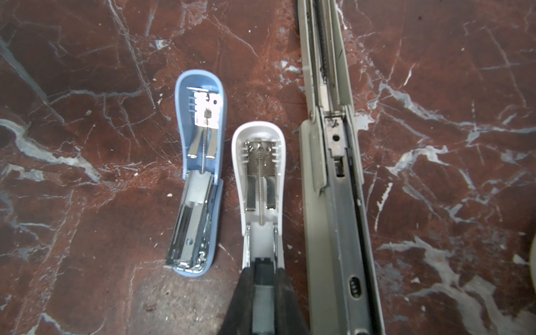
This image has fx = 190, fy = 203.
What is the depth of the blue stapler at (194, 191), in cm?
10.2
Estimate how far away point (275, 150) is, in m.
0.102
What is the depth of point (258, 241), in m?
0.104
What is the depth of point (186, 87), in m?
0.103
